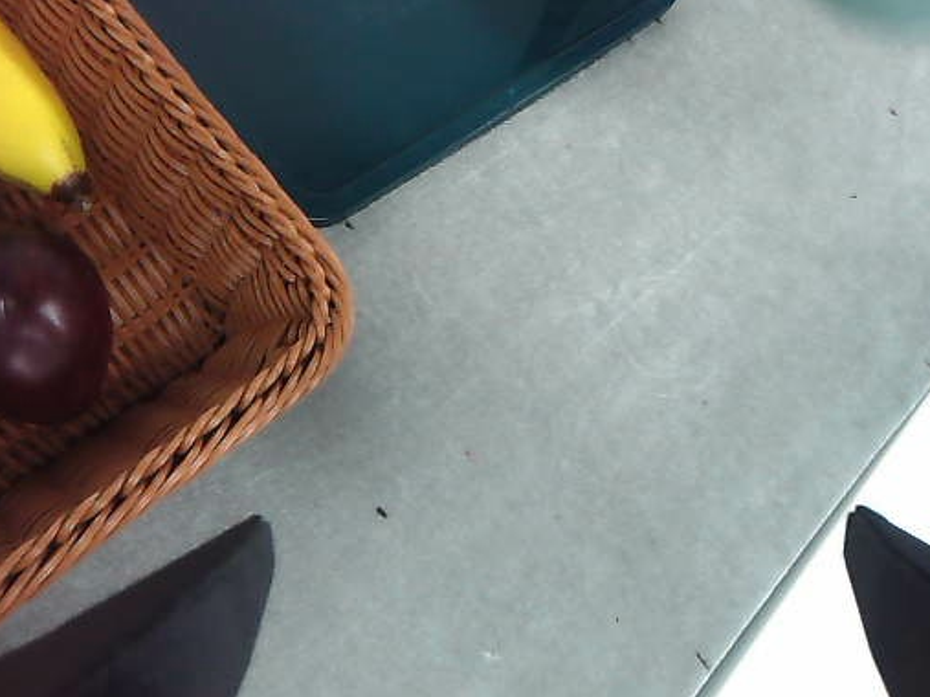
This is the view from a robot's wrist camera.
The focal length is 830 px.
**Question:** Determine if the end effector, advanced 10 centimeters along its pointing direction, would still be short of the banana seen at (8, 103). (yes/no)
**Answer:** Yes

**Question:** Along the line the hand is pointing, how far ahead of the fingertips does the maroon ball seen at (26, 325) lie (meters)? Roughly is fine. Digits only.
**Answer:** 0.12

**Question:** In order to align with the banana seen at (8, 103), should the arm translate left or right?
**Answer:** left

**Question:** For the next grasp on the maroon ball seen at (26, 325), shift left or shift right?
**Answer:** left

